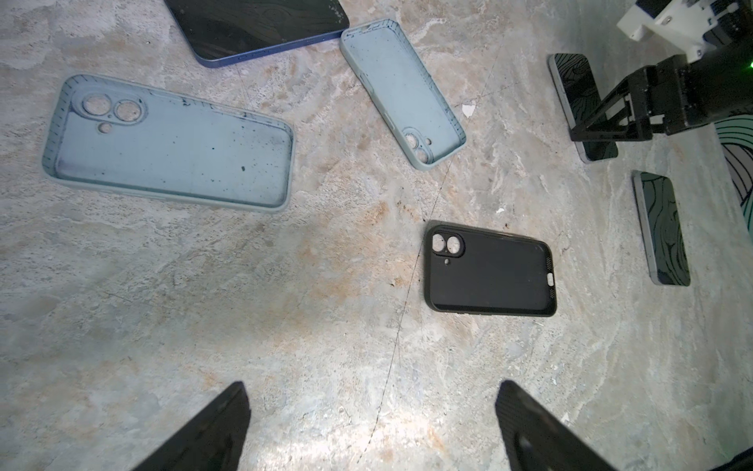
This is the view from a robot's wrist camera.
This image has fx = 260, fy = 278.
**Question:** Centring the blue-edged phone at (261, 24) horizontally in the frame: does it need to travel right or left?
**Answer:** Right.

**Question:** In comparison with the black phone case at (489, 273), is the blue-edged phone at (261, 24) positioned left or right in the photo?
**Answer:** Left.

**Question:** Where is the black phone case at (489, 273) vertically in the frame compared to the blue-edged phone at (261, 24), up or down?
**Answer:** Down.

